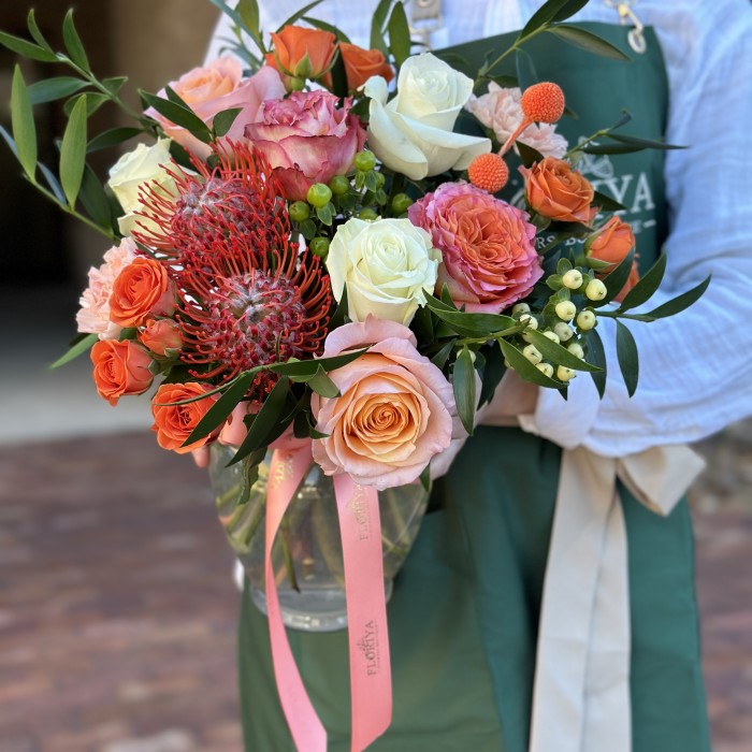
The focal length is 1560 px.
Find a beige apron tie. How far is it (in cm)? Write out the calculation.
Pixel: (594, 597)
Opposite edges: (564, 750), (624, 458)
Size in the image = √((624 - 564)² + (750 - 458)²) = 298 px
True size ≈ 21.4 cm
Depth = focal length · true size / size in the image = 1560 · 21.4 / 298 = 112.0 cm
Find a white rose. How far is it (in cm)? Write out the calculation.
Pixel: (421, 119)
Opposite edges: (409, 57), (433, 174)
Size in the image = √((433 - 409)² + (174 - 57)²) = 119 px
True size ≈ 6.8 cm
Depth = focal length · true size / size in the image = 1560 · 6.8 / 119 = 89.1 cm
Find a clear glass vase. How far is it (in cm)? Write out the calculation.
Pixel: (306, 538)
Opposite edges: (218, 515), (401, 564)
Size in the image = √((401 - 218)² + (564 - 515)²) = 189 px
True size ≈ 12.5 cm
Depth = focal length · true size / size in the image = 1560 · 12.5 / 189 = 103.2 cm
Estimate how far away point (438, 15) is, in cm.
110.1
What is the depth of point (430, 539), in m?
1.13
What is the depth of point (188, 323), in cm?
85.7
